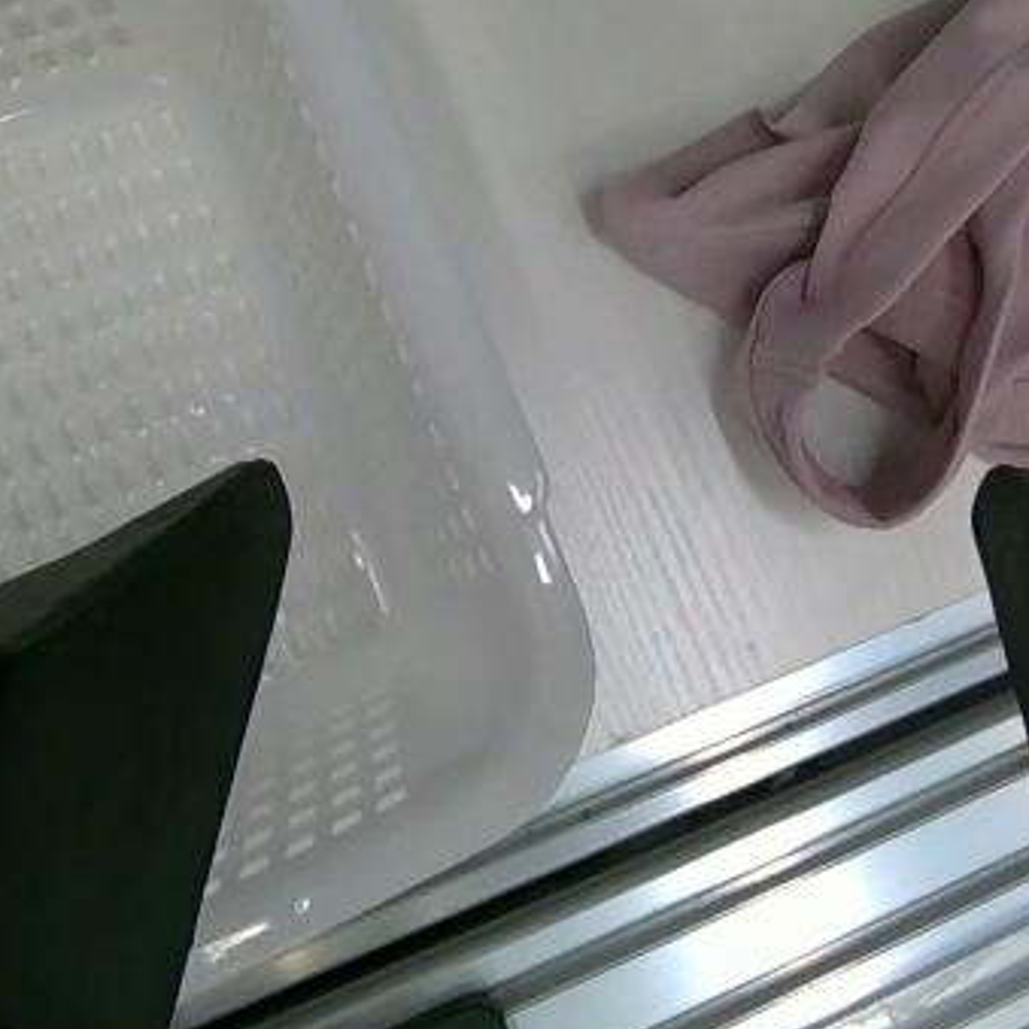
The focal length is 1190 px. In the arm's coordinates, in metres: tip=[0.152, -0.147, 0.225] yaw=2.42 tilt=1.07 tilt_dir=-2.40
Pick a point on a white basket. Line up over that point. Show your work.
White basket: at (441, 311)
Going straight down, the gripper lands at: (547, 534)
Offset right in the picture ≈ -0.025 m
Offset up in the picture ≈ 0.048 m
Picture right, in the arm's axes = (cos(yaw), sin(yaw)) = (cos(2.42), sin(2.42)) = (-0.751, 0.661)
Picture up, in the arm's axes = (-sin(yaw), cos(yaw)) = (-0.661, -0.751)
Move = offset right * picture right + offset up * picture up = -0.025 * (-0.751, 0.661) + 0.048 * (-0.661, -0.751) = (-0.013, -0.053) m
New position = tip + move = (0.152, -0.147) + (-0.013, -0.053) = (0.139, -0.200) m
Distance to move = sqrt((-0.013)^2 + (-0.053)^2) = 0.055 m
Lined up already (within 0.02 m)? 0.055 >= 0.02, so no
